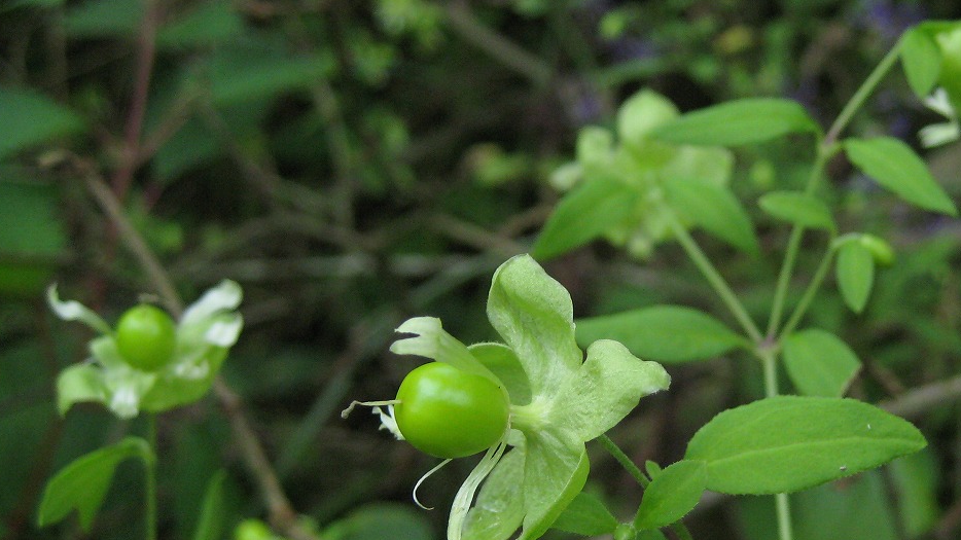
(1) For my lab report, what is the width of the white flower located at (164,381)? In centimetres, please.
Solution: 2.0
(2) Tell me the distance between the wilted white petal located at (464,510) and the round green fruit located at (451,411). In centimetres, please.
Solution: 0.8
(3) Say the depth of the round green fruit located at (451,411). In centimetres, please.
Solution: 8.5
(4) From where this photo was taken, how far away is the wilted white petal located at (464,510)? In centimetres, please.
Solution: 8.7
